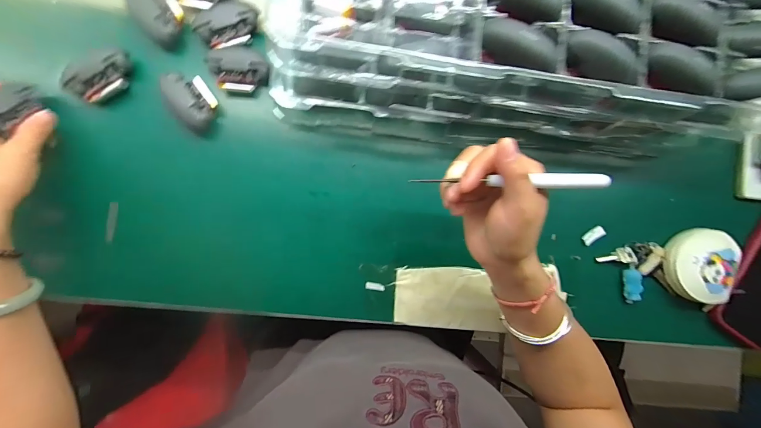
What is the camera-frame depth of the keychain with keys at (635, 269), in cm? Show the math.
Opposite edges: (595, 261), (664, 250)
Actual size parallel to the image plane ≈ 8.0 cm
Size in pixels = √((664 - 595)² + (261 - 250)²) = 70 px
Focal length ≈ 330 px
Depth = focal length × actual size / size in pixels = 330 × 8.0 / 70 = 37.7 cm
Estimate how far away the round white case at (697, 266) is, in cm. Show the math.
Opposite edges: (662, 264), (740, 263)
Actual size parallel to the image plane ≈ 8.8 cm
Size in pixels = √((740 - 662)² + (264 - 263)²) = 78 px
Depth = focal length × actual size / size in pixels = 330 × 8.8 / 78 = 37.2 cm
